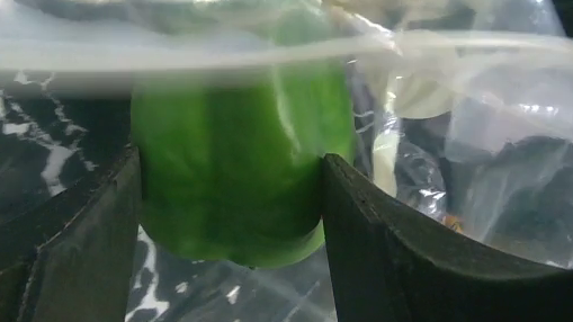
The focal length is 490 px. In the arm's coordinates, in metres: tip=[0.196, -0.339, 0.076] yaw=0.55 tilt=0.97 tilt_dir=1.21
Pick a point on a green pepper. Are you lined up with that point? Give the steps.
Green pepper: pixel (232, 139)
Going straight down, the gripper lands at: (231, 161)
Gap right in the picture ~ -0.011 m
Gap up in the picture ~ 0.015 m
Picture right, in the arm's axes = (cos(yaw), sin(yaw)) = (cos(0.55), sin(0.55)) = (0.853, 0.523)
Picture up, in the arm's axes = (-sin(yaw), cos(yaw)) = (-0.523, 0.853)
Move = gap right * picture right + gap up * picture up = -0.011 * (0.853, 0.523) + 0.015 * (-0.523, 0.853) = (-0.017, 0.007) m
Target = tip + move = (0.196, -0.339) + (-0.017, 0.007) = (0.179, -0.332) m
Distance to move = sqrt((-0.017)**2 + 0.007**2) = 0.018 m
Lined up (within 0.02 m)? 0.018 < 0.02, so yes
